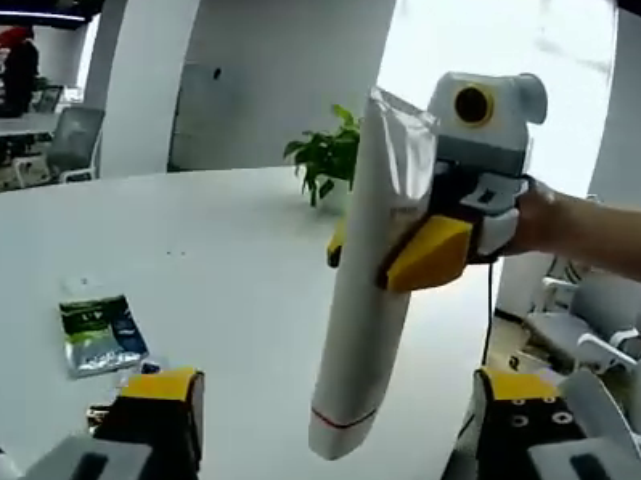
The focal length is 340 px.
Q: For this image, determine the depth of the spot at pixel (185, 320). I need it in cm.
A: That's 47.8 cm.
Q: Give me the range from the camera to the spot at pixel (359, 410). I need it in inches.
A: Roughly 6.0 in.
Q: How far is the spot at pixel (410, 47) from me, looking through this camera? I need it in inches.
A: 88.4 in.
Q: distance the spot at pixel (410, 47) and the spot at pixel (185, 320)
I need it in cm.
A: roughly 254.7 cm
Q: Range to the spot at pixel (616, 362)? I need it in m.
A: Roughly 0.903 m from the viewpoint.
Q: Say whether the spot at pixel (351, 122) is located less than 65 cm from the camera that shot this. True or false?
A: False.
